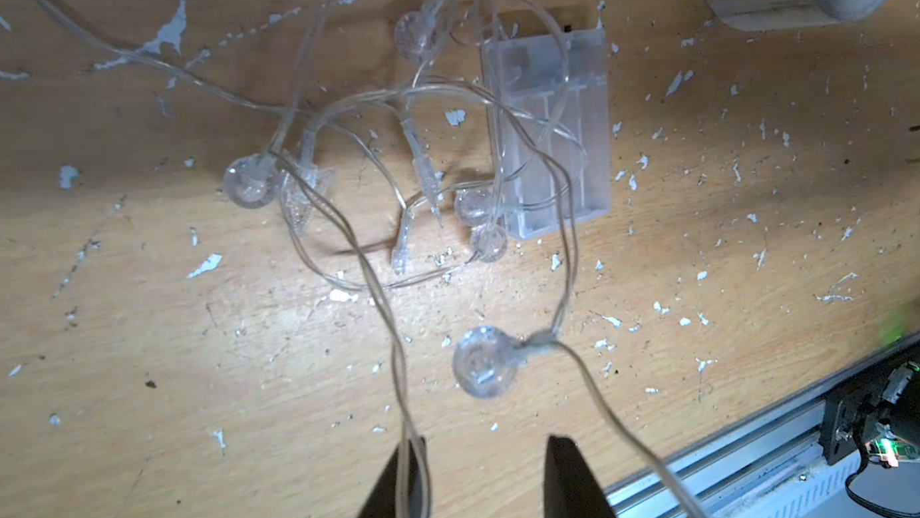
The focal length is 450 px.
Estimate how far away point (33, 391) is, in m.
0.145
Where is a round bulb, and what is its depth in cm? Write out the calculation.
Position in the image: (252, 174)
Opposite edges: (249, 156), (249, 208)
Size in the image = 208 - 156 = 52 px
True size ≈ 1.7 cm
Distance = focal length · true size / size in the image = 450 · 1.7 / 52 = 14.7 cm
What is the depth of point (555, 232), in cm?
22.2
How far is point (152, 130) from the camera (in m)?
0.142
